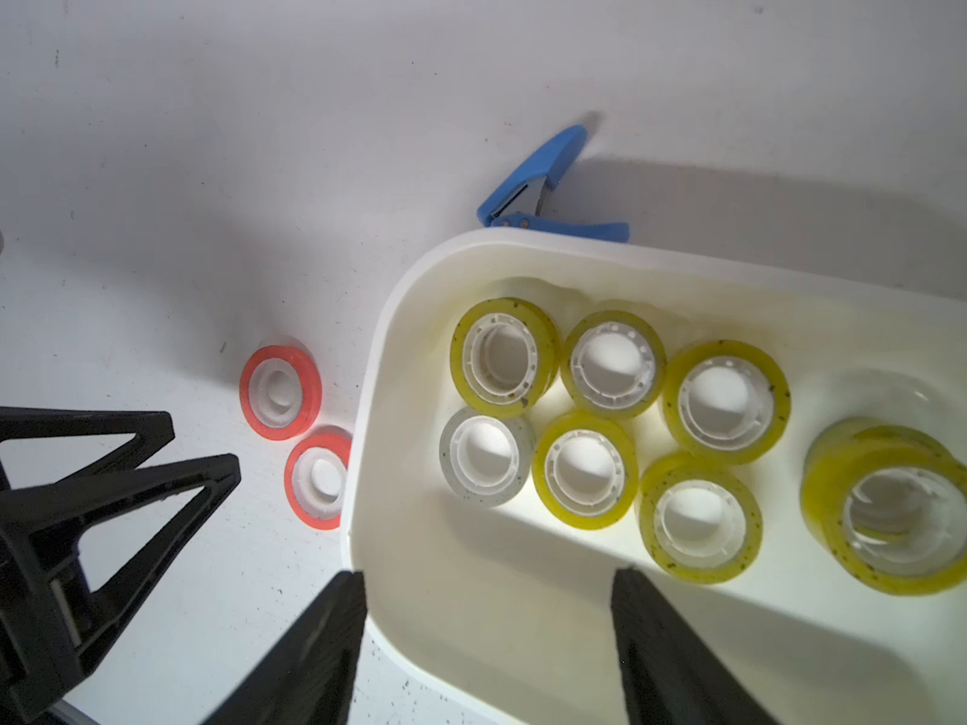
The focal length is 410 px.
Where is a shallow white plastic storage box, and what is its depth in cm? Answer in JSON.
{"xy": [489, 585], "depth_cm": 21.1}
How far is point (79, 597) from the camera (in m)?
0.133
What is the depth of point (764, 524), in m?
0.183
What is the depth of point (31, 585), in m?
0.120
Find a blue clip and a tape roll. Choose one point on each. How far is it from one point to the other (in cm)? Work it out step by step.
Blue clip: at (513, 205), depth ≈ 19.3 cm
Tape roll: at (505, 341), depth ≈ 19.7 cm
Difference across the image ≈ 6.0 cm
Depth difference = 19.7 − 19.3 = 0.4 cm
Straight-line distance = √(difference across the image² + depth difference²) = √(6.0² + 0.4²) = 6.0 cm
